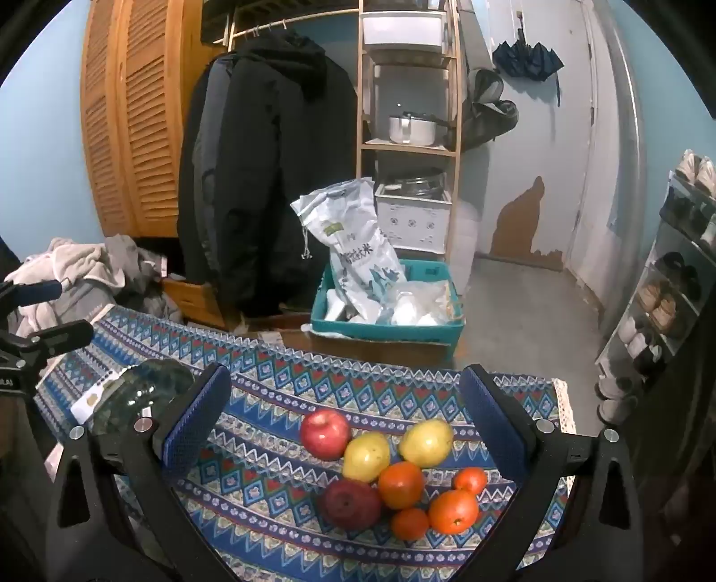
Quick one: depth of pixel 196,165?
0.61 m
If I'm looking through this camera, how far away is pixel 489,76?
0.56 m
So how far away from us is pixel 356,422 in this picture?
0.40 m
Is pixel 472,387 in excess of 0.2 m from the lens?
no
Of pixel 176,205 and pixel 270,69, which one is farther from the camera?
pixel 176,205
Checking: how far is pixel 148,186 from my camera right now?
0.76 m
Give the 3D distance separating pixel 148,186 and pixel 270,69.
0.60 m
So how far is pixel 356,422 from pixel 489,76?
0.96 m
